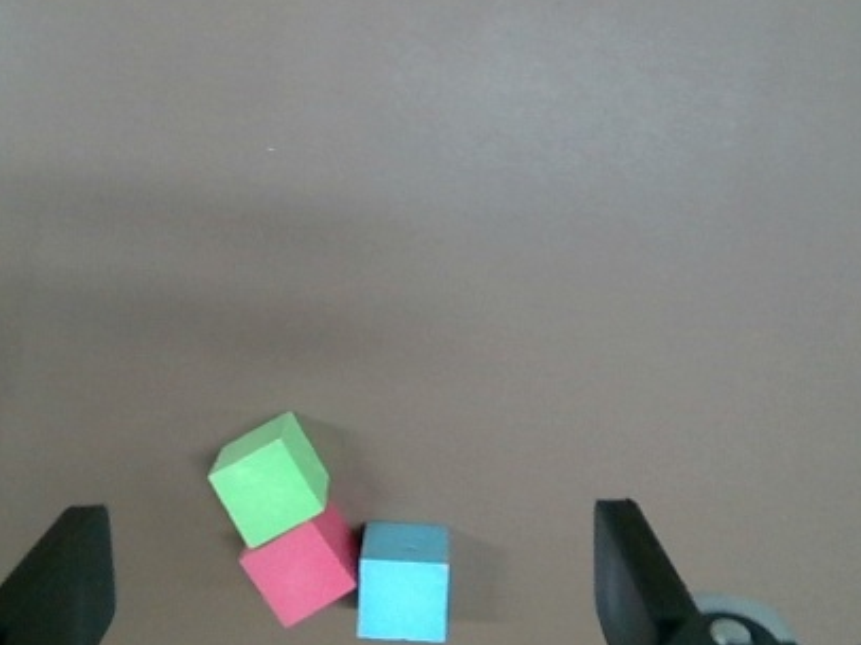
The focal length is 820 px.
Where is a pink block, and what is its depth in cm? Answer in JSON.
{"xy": [304, 569], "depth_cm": 57.0}
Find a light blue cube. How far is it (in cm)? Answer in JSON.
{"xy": [401, 565], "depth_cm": 57.2}
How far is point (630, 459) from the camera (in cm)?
62.0
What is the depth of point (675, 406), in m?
0.616
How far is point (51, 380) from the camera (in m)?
0.618
